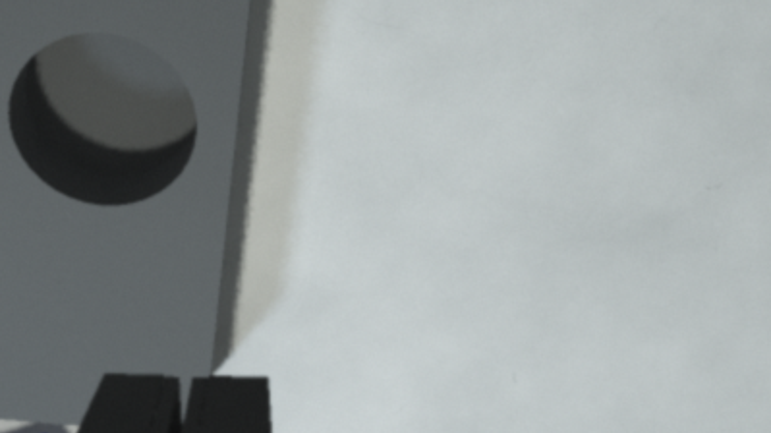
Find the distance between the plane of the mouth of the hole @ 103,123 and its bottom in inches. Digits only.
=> 0.8
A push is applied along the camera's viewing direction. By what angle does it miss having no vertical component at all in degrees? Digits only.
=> 61
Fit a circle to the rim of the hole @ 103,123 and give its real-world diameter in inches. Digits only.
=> 1.9
